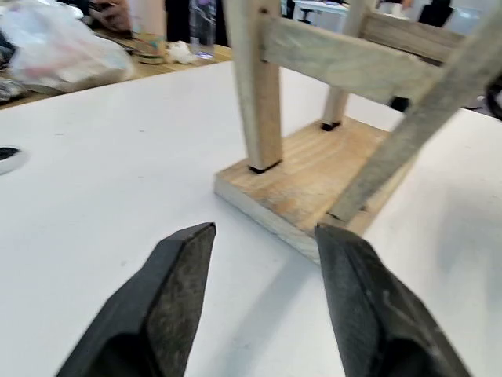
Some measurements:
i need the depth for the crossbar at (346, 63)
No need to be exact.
12 cm, roughly.
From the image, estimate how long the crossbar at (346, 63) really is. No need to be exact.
I'd say 9 cm.
